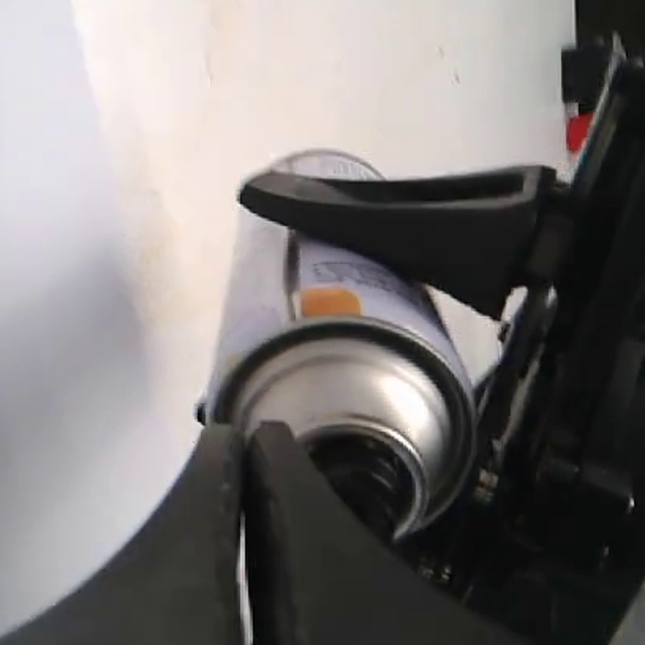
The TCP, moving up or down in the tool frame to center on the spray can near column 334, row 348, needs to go 4 mm up.
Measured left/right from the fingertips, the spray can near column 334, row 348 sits 18 mm to the right.
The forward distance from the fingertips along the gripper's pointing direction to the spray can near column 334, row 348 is 52 mm.
